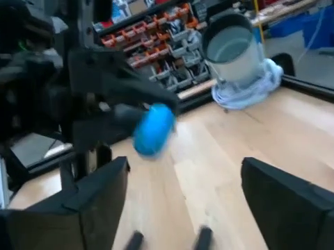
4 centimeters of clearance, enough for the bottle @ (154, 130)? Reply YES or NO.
YES

